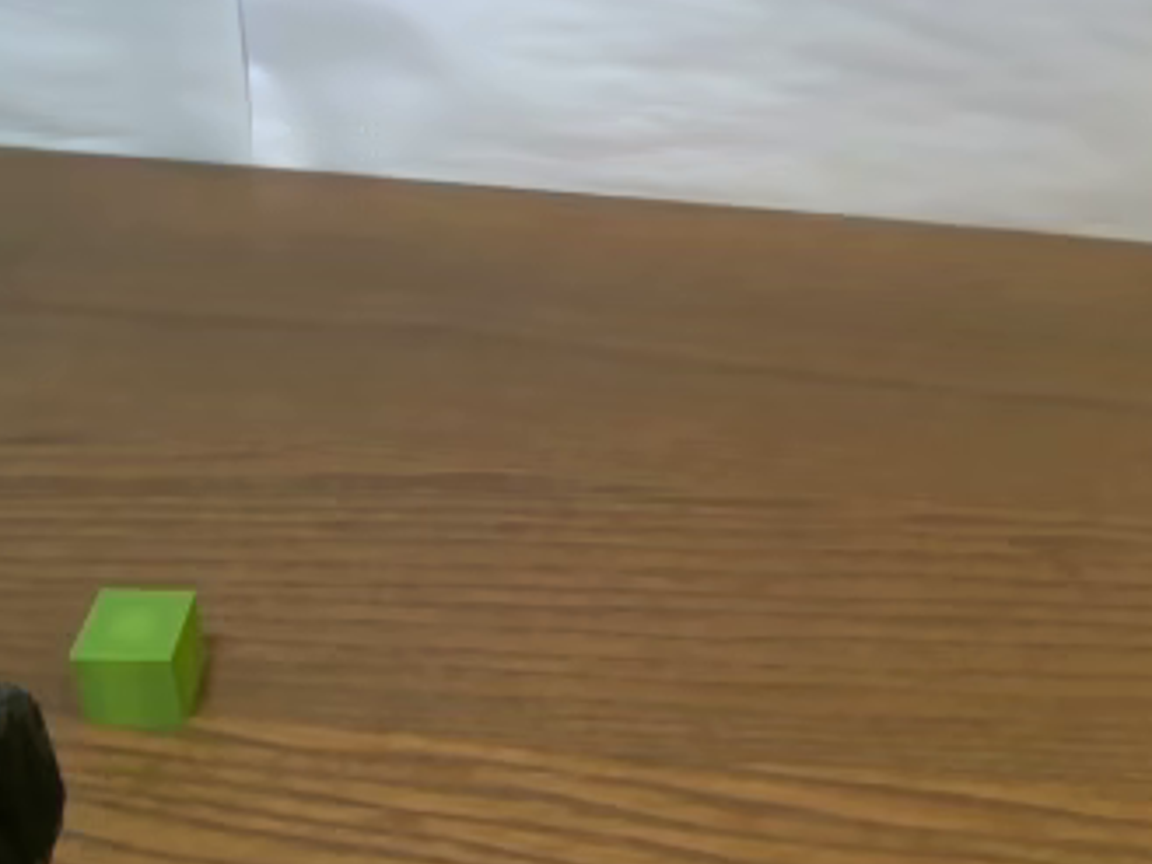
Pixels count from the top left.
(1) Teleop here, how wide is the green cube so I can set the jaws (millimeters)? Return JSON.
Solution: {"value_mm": 33}
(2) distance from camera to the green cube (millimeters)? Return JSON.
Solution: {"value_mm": 301}
